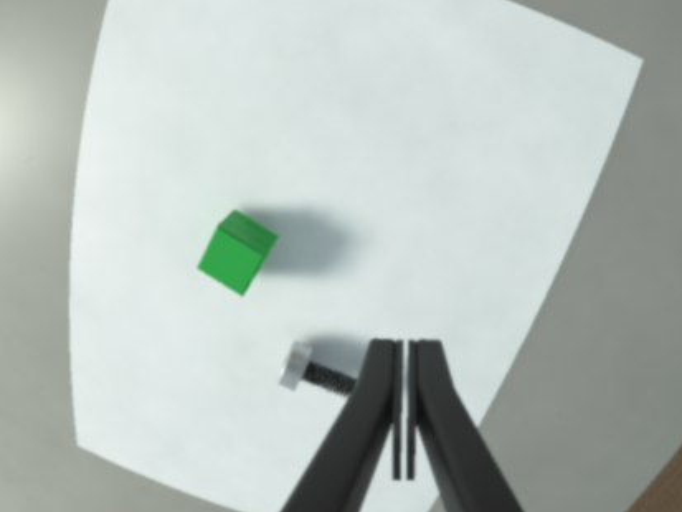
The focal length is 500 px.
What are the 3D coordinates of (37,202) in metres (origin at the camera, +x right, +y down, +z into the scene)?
(-0.162, -0.024, 0.232)

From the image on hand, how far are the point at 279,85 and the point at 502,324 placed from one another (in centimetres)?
14.5

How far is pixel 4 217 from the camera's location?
24.0 centimetres

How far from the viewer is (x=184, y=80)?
19.9cm

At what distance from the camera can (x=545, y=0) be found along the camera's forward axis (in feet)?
0.548

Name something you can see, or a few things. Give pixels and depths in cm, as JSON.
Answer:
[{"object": "bolt", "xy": [312, 374], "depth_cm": 22.8}, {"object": "block", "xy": [236, 251], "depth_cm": 20.0}]

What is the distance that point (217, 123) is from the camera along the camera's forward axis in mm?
204

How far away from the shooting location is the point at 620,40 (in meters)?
0.168

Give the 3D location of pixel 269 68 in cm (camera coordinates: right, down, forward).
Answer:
(-3.0, -7.5, 19.2)

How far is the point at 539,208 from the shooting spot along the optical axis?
0.200m

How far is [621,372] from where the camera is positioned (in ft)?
0.743

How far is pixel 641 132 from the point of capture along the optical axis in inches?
7.12
